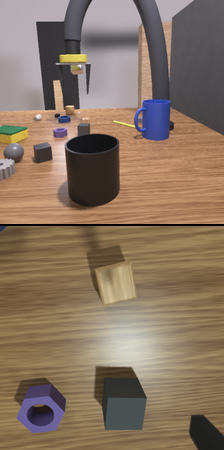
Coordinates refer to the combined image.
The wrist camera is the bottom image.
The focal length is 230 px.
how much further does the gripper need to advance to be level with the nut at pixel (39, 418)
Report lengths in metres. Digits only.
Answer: 0.116
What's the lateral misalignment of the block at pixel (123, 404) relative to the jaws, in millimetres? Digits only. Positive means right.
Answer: 32
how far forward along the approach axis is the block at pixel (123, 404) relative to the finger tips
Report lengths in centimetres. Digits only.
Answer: 9.1
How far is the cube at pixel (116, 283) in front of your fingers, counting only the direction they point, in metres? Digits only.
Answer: 0.098
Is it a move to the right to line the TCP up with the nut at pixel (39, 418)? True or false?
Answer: false
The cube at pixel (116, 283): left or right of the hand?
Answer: right
